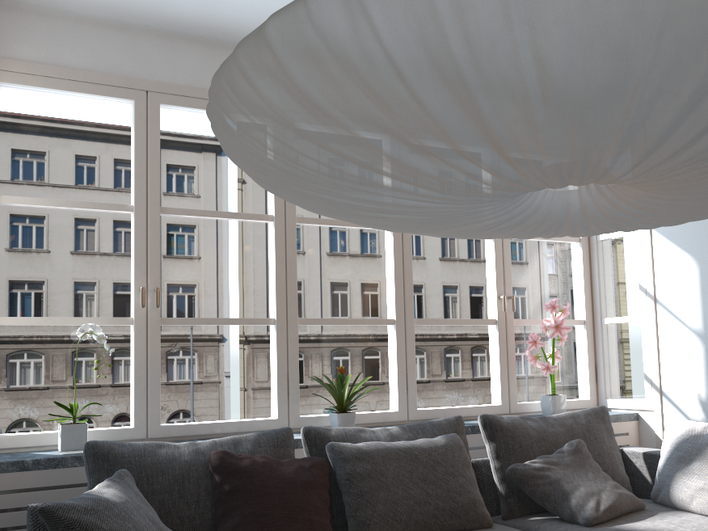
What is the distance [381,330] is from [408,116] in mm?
52505

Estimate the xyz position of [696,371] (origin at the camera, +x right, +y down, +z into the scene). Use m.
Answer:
(1.86, 0.58, 3.82)

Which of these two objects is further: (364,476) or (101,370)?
(101,370)

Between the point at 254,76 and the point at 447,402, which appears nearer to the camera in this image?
the point at 254,76

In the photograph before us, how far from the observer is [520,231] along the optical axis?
1713mm

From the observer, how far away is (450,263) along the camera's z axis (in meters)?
53.4

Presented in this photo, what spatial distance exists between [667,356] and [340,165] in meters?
3.36

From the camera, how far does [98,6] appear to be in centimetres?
333

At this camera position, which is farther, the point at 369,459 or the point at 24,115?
the point at 24,115

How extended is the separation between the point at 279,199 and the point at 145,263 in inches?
29.8

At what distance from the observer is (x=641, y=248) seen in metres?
4.20

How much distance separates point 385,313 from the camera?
53454mm

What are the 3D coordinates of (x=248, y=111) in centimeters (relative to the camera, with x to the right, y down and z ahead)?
(-17, -25, 119)

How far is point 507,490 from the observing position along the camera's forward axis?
3232mm

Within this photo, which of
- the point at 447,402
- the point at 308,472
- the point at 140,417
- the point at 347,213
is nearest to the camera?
the point at 347,213

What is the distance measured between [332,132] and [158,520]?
1.77 m

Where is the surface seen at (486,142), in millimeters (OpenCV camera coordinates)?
(202, -187, 1099)

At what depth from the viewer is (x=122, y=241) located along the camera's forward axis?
5697cm

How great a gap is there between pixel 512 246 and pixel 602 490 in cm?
5096

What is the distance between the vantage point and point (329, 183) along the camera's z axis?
1.34 metres

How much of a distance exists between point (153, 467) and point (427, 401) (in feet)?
165

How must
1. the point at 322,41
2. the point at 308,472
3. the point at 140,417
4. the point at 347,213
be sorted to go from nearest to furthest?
the point at 322,41 < the point at 347,213 < the point at 308,472 < the point at 140,417

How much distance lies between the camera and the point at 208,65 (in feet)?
12.0
